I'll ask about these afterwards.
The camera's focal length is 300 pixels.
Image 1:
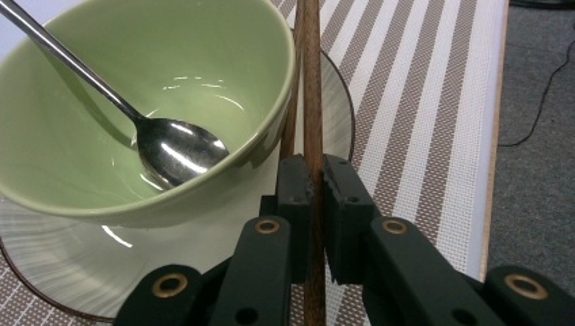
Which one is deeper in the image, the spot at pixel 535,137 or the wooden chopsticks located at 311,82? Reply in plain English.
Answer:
Farther: the spot at pixel 535,137
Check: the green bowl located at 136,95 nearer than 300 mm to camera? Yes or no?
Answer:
Yes
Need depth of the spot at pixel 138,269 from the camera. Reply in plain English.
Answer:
The depth is 129 mm.
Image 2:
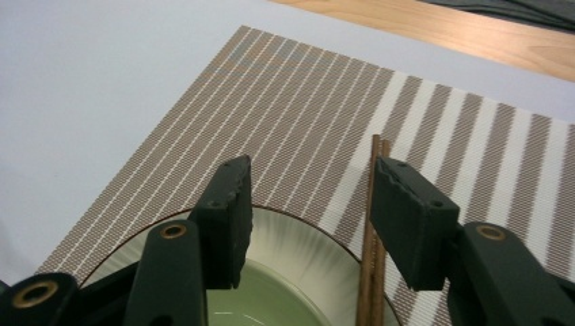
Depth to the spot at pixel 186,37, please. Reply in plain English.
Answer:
Roughly 286 mm.
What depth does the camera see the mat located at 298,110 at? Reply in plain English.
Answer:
Depth: 232 mm.
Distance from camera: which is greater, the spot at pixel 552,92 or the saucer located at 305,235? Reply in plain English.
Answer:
Looks like the spot at pixel 552,92.
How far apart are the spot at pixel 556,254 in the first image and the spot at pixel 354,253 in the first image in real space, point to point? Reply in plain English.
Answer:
954 mm
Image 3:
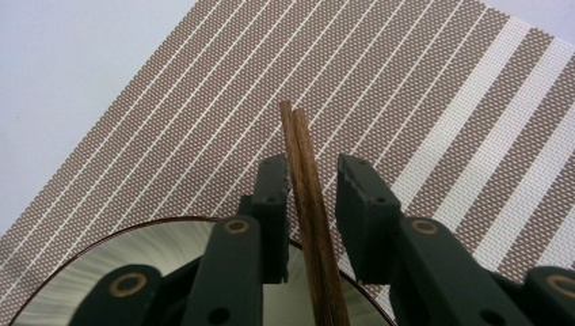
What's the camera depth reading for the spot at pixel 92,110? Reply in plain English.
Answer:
Somewhere near 170 mm.
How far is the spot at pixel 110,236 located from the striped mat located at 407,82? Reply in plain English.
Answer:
I'd say 155 mm.
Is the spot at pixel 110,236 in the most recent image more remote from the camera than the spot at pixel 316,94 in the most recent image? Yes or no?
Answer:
No
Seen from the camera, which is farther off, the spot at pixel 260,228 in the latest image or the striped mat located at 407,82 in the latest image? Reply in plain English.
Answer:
The striped mat located at 407,82 in the latest image is further away.
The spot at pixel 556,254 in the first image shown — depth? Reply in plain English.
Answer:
733 mm, roughly.
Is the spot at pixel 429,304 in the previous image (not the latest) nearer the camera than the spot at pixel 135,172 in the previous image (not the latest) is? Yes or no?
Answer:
Yes
